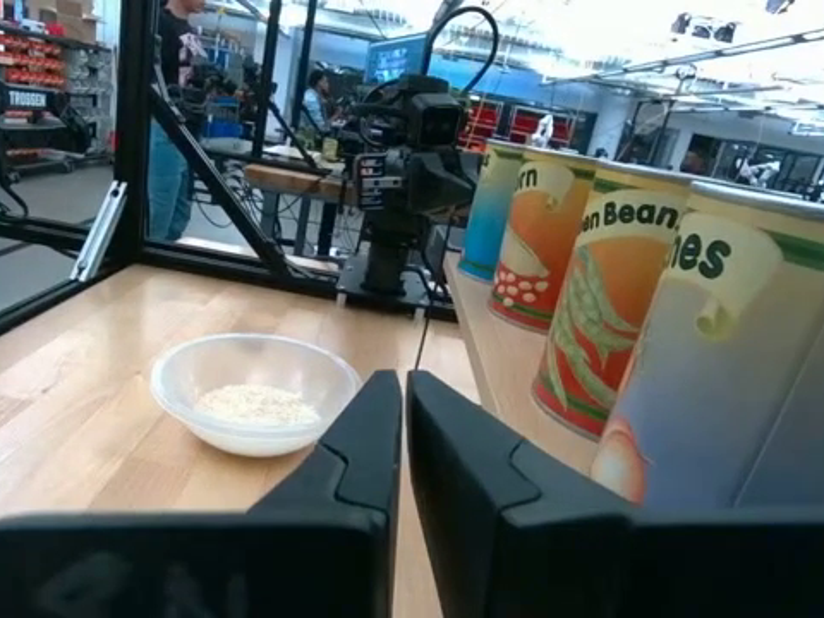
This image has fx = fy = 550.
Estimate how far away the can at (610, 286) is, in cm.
20.4
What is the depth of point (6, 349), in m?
0.493
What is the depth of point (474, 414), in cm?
8.3
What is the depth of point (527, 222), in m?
0.313
